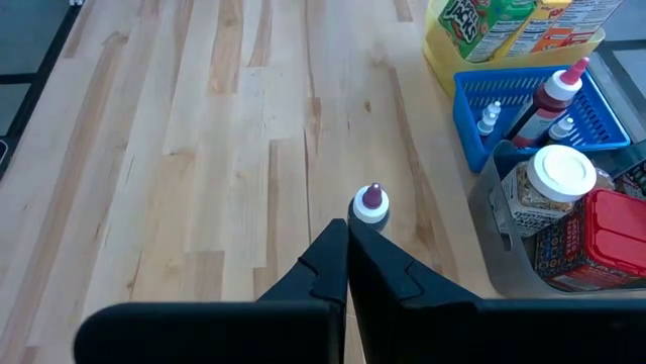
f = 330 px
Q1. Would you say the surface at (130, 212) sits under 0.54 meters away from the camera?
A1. Yes

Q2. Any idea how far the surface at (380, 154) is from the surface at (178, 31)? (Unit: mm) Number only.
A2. 373

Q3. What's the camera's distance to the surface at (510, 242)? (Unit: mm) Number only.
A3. 281

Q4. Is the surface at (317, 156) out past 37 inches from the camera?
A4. No

